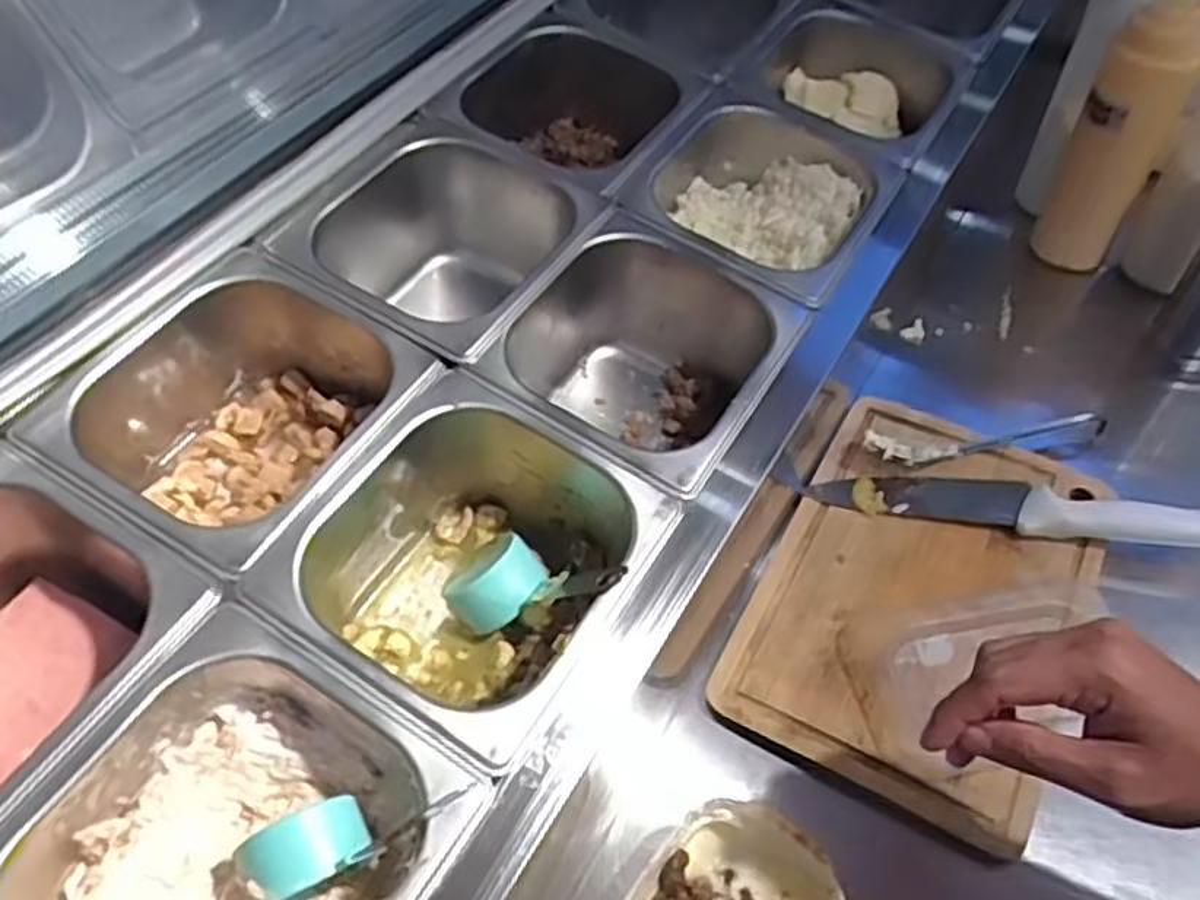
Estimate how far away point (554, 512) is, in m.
0.438
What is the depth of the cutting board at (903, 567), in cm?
60.3
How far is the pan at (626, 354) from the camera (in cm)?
58.3
